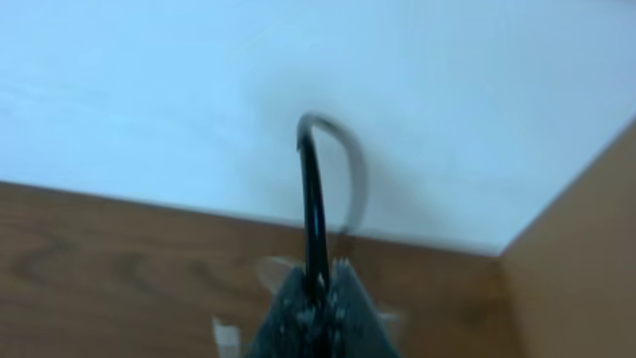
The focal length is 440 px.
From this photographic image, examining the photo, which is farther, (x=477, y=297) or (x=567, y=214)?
(x=477, y=297)

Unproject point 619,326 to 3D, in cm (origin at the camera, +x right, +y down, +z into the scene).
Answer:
(28.1, 13.7, 42.2)

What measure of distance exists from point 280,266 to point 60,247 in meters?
0.23

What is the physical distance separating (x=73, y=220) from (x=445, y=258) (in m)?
0.45

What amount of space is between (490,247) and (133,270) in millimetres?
450

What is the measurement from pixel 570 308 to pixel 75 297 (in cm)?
50.9

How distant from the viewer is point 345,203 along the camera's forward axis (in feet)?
1.72

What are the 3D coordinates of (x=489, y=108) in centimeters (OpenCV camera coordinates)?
(16.6, -6.9, 42.7)

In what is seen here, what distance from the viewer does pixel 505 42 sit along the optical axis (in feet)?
1.23

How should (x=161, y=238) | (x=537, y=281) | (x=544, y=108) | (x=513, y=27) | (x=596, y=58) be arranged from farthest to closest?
(x=537, y=281) > (x=161, y=238) > (x=544, y=108) > (x=596, y=58) > (x=513, y=27)

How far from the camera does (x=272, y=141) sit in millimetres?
445

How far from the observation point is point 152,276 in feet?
1.52

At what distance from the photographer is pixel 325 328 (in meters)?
0.07

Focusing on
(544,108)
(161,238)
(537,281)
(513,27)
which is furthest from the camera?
(537,281)

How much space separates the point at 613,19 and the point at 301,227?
38.4 cm

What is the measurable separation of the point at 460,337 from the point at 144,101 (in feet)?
1.41

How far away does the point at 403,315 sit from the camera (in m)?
0.52

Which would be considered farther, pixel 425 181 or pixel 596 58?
pixel 425 181

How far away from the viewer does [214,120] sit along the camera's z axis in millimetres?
422

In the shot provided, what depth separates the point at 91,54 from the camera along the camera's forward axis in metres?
0.36

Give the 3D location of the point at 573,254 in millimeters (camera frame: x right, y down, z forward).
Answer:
(278, 82, 487)

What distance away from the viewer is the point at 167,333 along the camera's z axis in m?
0.43
